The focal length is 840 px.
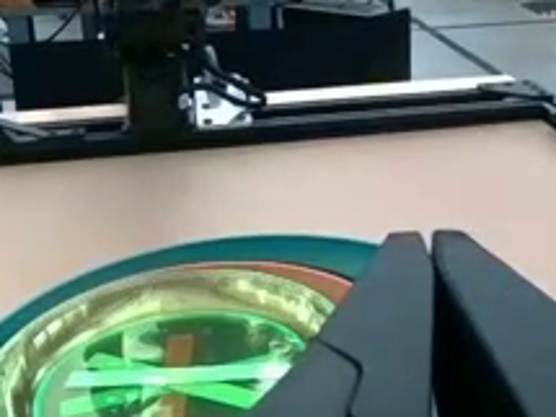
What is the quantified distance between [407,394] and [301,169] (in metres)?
0.636

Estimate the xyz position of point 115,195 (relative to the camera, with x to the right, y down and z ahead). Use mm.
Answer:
(-127, -12, 676)

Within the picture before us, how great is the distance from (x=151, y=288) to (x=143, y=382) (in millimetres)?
58

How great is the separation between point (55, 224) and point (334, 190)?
20.9 centimetres

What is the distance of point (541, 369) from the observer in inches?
2.70

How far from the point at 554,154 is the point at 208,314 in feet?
1.322

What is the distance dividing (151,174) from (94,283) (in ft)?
0.935

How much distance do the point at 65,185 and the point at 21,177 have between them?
51mm

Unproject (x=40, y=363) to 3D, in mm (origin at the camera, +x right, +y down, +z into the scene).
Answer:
(-101, 66, 377)

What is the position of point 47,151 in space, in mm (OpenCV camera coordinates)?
(-201, -52, 757)

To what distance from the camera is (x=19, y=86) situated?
1873 millimetres

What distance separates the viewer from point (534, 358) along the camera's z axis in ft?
0.232

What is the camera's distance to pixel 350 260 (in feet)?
1.539

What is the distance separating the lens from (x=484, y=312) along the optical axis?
8.1 centimetres

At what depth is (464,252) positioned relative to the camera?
0.097 meters

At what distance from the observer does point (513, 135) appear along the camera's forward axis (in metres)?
0.744

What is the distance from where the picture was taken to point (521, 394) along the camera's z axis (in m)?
0.066

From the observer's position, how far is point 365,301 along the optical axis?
0.084 meters
